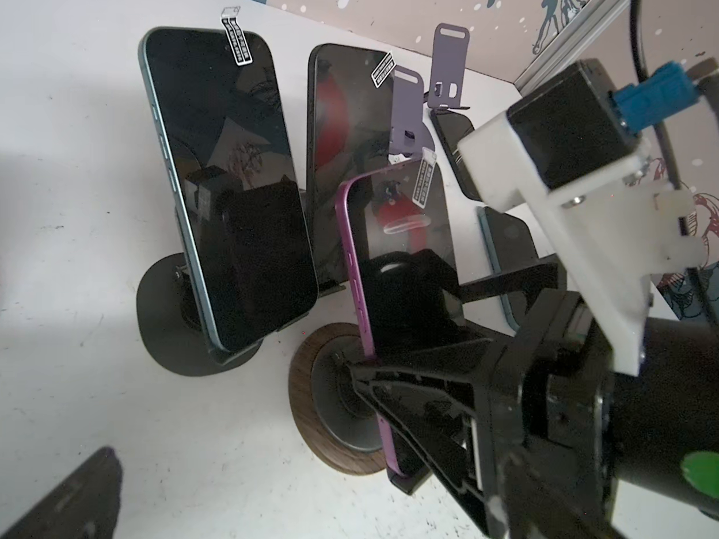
Who is nearer to the camera, the wood-based stand at (310, 418) or the purple phone at (406, 239)?
Answer: The purple phone
When you look at this picture and think about how far things are from the camera, which would you say is nearer, the surface at (632, 315) or the surface at (281, 153)?
Answer: The surface at (632, 315)
Where along the depth axis is the surface at (451, 518), counting from the camera (inches)? Write numbers in words.
Answer: Eleven inches
between the surface at (413, 378) and the surface at (578, 186) which is further from camera
Answer: The surface at (413, 378)
